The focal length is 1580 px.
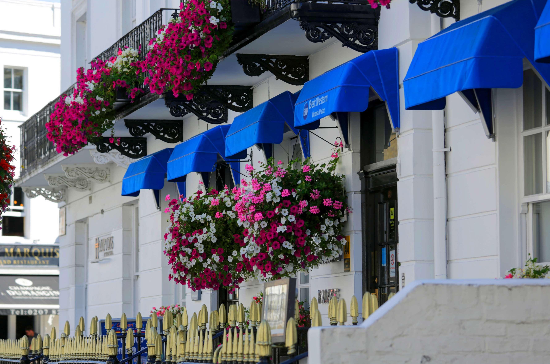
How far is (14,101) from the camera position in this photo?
4783cm

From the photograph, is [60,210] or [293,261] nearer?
[293,261]

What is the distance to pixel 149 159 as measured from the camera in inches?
991

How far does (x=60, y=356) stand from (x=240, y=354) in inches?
253

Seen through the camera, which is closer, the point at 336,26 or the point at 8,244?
the point at 336,26

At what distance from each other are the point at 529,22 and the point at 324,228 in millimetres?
5191

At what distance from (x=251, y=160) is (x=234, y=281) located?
239 centimetres

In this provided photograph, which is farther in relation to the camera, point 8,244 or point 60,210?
point 8,244

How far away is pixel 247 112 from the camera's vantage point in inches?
766

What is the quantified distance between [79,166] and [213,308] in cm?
842

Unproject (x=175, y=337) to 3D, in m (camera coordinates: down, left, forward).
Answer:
(1.13, 0.72, 11.40)

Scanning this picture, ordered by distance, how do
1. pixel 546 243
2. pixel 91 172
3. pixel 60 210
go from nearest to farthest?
pixel 546 243 → pixel 91 172 → pixel 60 210

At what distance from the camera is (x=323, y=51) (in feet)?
59.6

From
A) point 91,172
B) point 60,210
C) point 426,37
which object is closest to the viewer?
point 426,37

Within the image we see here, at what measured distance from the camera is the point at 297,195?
16.3 metres

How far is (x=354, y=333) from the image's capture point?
8637 millimetres

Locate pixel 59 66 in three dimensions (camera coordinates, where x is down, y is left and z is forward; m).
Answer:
(-3.54, 6.60, 48.39)

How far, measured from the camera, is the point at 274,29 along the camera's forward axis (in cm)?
1683

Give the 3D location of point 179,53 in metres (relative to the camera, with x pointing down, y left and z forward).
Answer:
(-1.48, 1.10, 18.10)

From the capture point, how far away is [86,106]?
23739 millimetres

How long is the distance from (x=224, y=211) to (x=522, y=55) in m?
7.69

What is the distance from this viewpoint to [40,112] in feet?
110

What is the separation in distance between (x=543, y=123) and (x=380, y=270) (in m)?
4.48
